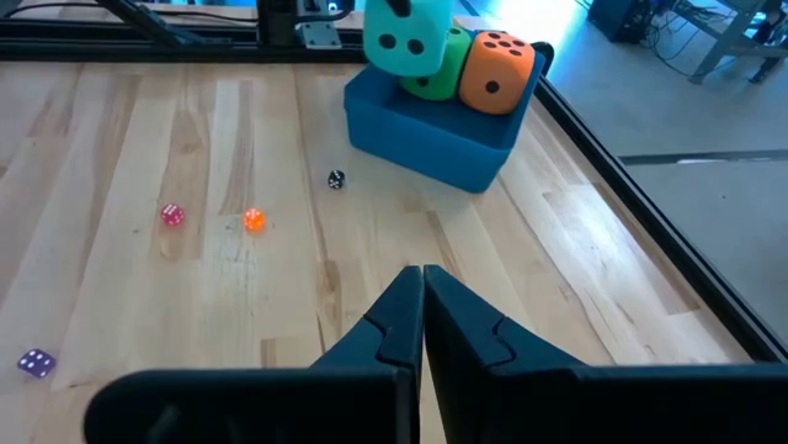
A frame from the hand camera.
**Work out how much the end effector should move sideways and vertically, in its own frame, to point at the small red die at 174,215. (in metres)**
It's 0.204 metres left and 0.065 metres down.

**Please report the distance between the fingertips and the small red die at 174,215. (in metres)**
Approximately 0.319 metres.

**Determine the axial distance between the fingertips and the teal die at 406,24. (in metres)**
Around 0.314 metres forward.

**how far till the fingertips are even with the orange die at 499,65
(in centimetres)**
Around 42.6 centimetres forward.

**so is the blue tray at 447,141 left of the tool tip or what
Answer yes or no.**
no

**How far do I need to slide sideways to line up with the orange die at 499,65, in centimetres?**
Around 11.9 centimetres right.

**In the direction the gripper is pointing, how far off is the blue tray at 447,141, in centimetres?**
Close to 29.9 centimetres.

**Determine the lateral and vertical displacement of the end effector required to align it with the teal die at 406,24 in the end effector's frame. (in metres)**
It's 0.002 metres right and 0.095 metres up in the gripper's frame.

